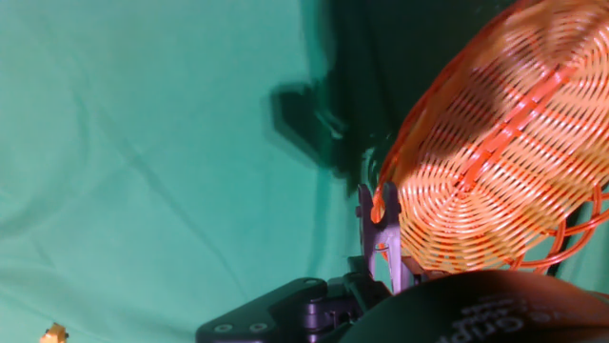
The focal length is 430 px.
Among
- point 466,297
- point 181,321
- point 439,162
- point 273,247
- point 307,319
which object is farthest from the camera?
point 181,321

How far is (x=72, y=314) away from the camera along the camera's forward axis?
320 mm

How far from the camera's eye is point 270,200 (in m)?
0.291

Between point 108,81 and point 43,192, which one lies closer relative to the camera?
point 108,81

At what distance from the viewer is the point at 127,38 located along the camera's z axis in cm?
24.3

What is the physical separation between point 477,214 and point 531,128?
0.066 meters

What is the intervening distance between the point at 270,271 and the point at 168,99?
0.462ft

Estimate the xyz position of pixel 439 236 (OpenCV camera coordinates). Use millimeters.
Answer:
(88, 43, 295)

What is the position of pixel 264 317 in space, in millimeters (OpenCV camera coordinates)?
(-12, 38, 113)

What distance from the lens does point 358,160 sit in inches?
11.15

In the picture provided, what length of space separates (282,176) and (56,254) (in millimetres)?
166

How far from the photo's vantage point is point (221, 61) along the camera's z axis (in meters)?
0.251

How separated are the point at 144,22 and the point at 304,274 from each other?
198mm

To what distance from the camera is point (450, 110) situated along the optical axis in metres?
0.262

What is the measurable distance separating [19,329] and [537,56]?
40.2cm

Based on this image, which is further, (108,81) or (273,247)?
(273,247)

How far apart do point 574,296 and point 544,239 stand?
0.226 meters

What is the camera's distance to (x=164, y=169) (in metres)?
0.277

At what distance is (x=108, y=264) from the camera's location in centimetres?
30.4

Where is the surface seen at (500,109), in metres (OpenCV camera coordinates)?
(0.117, -0.039, 0.266)

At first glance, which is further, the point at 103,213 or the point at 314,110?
the point at 103,213

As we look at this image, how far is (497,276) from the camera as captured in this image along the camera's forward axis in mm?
95

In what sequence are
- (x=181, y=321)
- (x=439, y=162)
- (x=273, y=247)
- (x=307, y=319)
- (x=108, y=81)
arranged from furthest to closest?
1. (x=181, y=321)
2. (x=273, y=247)
3. (x=439, y=162)
4. (x=108, y=81)
5. (x=307, y=319)
